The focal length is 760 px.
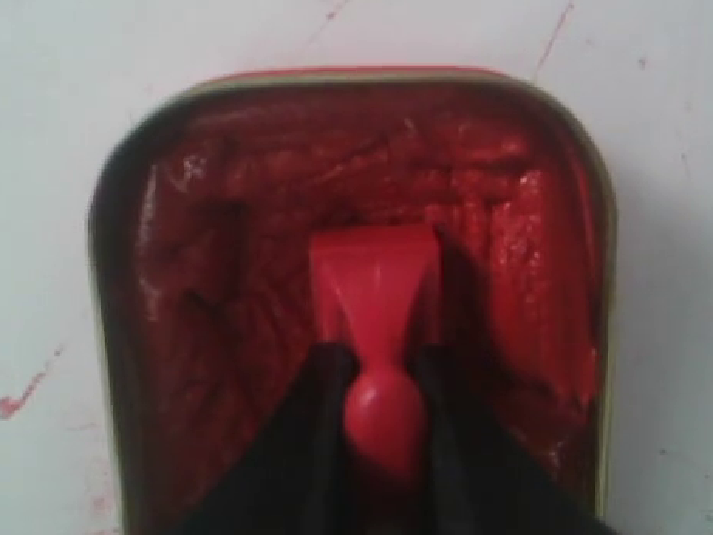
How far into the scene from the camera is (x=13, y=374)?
0.135 metres

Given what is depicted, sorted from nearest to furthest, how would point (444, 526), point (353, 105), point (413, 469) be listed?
point (444, 526), point (413, 469), point (353, 105)

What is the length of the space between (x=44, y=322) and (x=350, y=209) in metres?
0.055

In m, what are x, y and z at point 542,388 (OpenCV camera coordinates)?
(0.034, 0.022, 0.138)

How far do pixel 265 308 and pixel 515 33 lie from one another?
2.49 inches

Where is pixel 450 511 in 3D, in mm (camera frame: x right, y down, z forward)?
(9, 24, 77)

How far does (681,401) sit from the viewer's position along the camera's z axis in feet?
0.476

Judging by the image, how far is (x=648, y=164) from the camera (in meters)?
0.131

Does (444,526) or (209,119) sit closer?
(444,526)

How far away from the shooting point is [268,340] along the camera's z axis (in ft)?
0.448

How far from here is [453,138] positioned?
0.127 metres

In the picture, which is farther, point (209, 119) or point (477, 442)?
point (209, 119)

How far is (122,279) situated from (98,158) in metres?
0.020

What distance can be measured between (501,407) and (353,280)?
0.141 ft

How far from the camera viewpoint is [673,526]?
153 millimetres

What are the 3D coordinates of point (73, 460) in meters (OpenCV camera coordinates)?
(-0.050, 0.034, 0.140)

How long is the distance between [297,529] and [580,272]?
7.5cm

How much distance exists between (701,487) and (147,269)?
114mm

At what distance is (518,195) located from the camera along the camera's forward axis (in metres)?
0.131

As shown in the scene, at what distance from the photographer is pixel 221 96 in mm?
123

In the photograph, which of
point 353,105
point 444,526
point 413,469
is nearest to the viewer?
point 444,526

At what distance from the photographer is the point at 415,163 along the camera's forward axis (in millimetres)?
129

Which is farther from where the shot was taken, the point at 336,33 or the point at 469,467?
the point at 336,33
